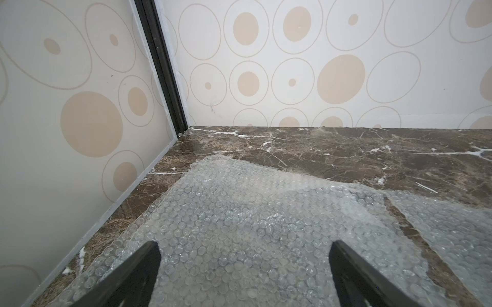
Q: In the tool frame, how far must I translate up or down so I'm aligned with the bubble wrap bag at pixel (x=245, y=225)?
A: 90 mm down
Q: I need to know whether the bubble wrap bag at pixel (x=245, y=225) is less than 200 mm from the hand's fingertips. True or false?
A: true
